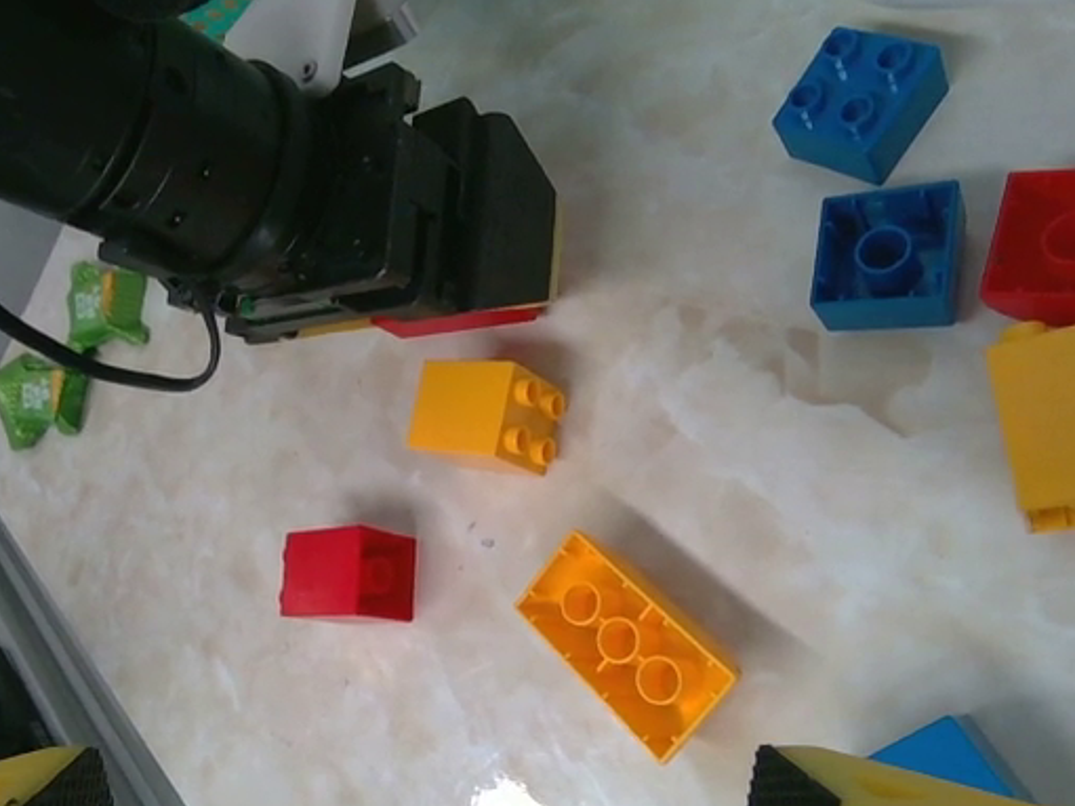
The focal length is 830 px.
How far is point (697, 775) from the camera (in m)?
0.23
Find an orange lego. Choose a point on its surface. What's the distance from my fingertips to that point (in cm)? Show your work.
Where the fingertips would meet: at (433, 789), depth ≈ 9.3 cm
Orange lego: at (644, 657), depth ≈ 22.9 cm
Ahead = object depth - fingertip depth = 22.9 - 9.3 = 13.6 cm
Right of the fingertips ≈ 6.0 cm
Down from the fingertips ≈ 1.5 cm
Total distance = √(ahead² + right² + down²) = √(13.6² + 6.0² + 1.5²) = 14.9 cm
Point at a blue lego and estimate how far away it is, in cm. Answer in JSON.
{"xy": [954, 752], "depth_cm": 17.2}
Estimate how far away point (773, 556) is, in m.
0.23
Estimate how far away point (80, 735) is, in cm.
42.7
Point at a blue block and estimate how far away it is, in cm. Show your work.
Location: (869, 89)
Edges: (810, 65), (915, 136)
Size in pixels = √((915 - 810)² + (136 - 65)²) = 127 px
Actual size ≈ 3.6 cm
Depth = focal length × actual size / size in pixels = 830 × 3.6 / 127 = 23.5 cm
